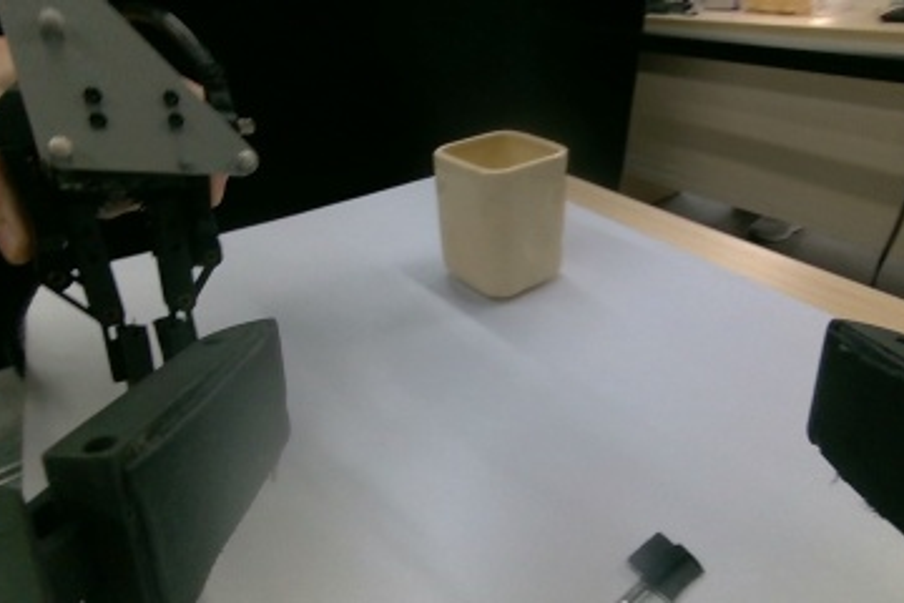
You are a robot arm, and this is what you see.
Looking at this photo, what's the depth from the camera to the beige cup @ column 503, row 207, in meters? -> 0.392 m or so.
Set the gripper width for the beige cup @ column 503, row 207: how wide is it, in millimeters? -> Close to 97 mm.
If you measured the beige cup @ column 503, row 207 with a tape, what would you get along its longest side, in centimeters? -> I make the beige cup @ column 503, row 207 about 13.9 cm.
